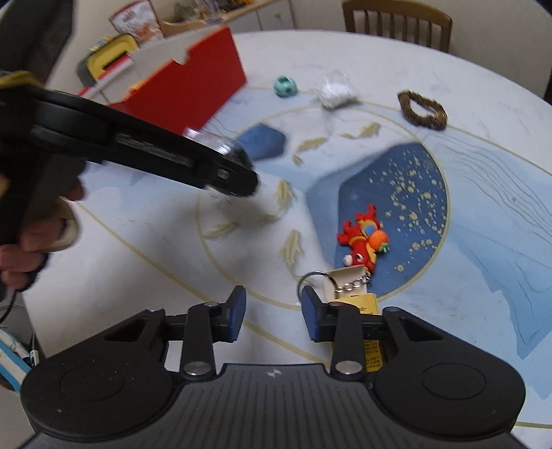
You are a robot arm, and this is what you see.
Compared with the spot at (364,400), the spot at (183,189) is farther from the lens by 23 cm.
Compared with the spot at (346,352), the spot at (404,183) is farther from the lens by 15 cm.
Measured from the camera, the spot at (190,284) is 21 cm away.
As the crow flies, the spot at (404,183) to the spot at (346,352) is 20 cm.
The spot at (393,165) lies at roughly 23 cm from the camera.
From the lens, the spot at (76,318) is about 21 cm away.
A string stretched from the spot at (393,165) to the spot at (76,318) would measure 37 cm.
